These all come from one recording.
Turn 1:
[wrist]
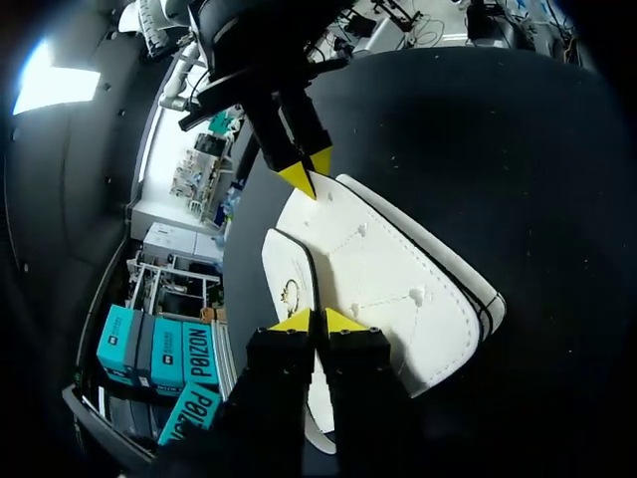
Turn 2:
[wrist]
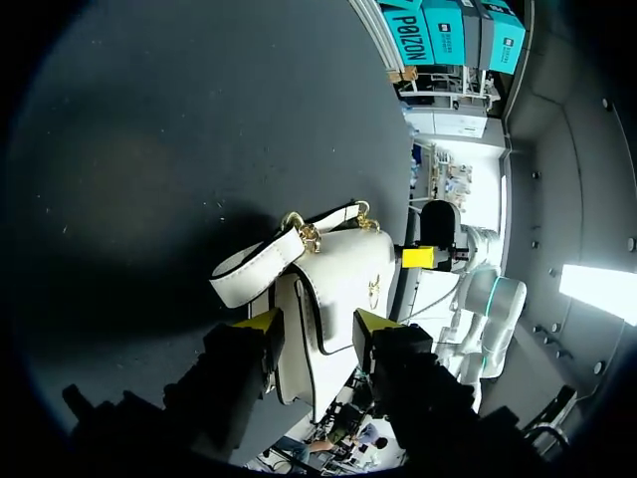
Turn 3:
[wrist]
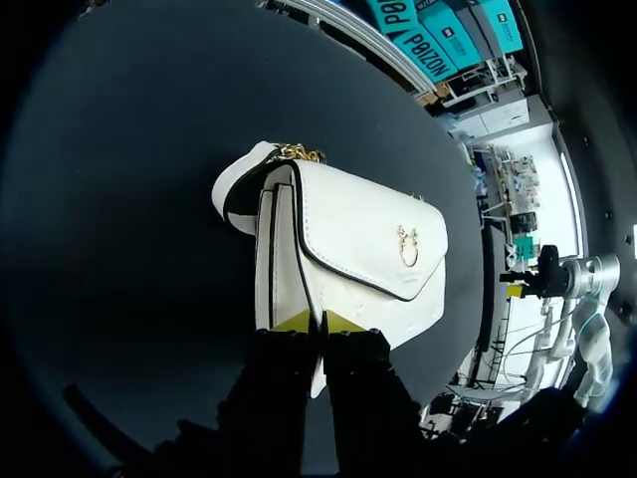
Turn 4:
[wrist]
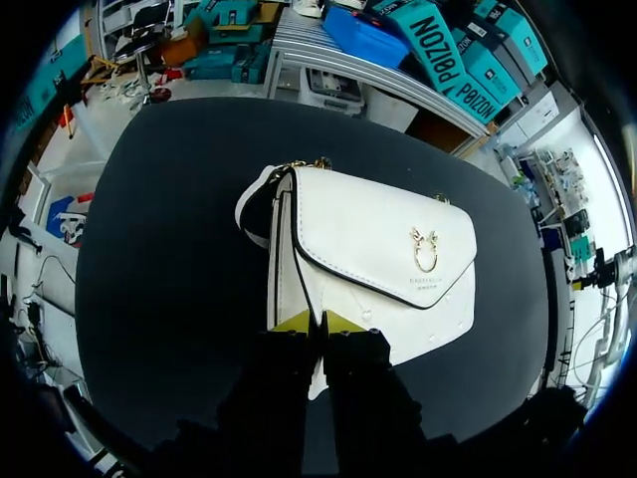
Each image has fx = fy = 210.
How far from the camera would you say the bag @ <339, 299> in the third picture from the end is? 0.13 m
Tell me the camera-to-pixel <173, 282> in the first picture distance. 3.16 m
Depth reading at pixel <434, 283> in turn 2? 4.09 m
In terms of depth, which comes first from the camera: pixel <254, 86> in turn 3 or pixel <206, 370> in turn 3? pixel <206, 370> in turn 3
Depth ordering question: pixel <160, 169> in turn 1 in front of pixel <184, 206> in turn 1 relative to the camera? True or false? true
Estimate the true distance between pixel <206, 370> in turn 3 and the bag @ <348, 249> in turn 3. 0.13 m
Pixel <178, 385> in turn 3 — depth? 0.10 m
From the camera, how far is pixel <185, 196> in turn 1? 4.49 m
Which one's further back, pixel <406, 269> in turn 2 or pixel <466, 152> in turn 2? pixel <466, 152> in turn 2
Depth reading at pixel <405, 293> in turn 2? 1.10 m
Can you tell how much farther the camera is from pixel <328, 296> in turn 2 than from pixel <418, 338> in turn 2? 0.05 m
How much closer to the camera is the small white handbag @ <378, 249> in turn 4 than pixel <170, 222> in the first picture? 3.94 m
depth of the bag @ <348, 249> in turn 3 0.12 m
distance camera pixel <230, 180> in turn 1 4.43 m
